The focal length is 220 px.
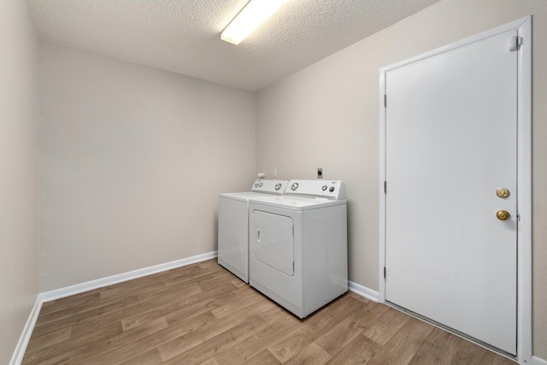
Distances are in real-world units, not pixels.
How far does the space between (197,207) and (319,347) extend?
6.90 feet

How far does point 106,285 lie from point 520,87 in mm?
3700

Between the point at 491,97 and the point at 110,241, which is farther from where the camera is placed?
the point at 110,241

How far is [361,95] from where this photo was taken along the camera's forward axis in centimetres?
209

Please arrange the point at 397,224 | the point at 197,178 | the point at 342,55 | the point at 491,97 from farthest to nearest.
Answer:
the point at 197,178 → the point at 342,55 → the point at 397,224 → the point at 491,97

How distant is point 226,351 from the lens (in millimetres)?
1425

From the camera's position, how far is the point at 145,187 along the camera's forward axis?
101 inches

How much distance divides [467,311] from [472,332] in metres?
0.13

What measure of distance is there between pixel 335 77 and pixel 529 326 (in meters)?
2.33

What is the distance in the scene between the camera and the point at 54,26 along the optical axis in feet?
6.08

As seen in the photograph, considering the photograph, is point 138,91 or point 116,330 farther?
point 138,91

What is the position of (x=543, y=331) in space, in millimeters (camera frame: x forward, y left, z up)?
(1260, -1528, -843)

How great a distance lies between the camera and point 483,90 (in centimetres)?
144

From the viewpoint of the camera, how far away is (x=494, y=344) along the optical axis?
1.41 metres

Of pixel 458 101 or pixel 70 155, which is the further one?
pixel 70 155

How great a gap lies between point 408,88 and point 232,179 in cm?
236

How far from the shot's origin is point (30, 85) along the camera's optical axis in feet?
5.71

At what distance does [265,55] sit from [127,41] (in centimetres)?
131

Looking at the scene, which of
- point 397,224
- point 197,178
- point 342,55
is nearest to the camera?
point 397,224

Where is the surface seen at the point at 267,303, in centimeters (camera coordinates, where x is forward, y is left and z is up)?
(198, 6, -108)

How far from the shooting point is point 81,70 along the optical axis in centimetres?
219

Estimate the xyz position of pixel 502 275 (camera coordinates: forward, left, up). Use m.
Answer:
(1.38, -1.42, -0.58)

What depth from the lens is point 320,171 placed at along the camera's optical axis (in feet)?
8.10
